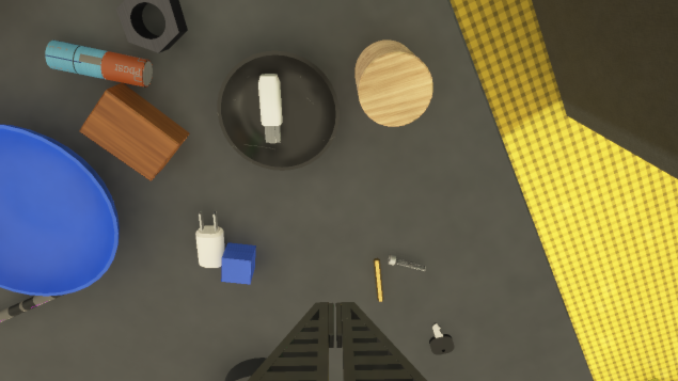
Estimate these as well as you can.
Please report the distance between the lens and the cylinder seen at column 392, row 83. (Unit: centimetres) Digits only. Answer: 27.9
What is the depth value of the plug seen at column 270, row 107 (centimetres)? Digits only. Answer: 33.3
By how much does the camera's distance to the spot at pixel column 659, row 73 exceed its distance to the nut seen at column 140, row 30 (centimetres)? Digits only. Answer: 42.7
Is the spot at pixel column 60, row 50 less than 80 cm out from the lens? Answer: Yep.
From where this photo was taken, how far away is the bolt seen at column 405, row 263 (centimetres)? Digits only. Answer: 41.2
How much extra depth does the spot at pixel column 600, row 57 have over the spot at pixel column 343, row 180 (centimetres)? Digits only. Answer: 52.7
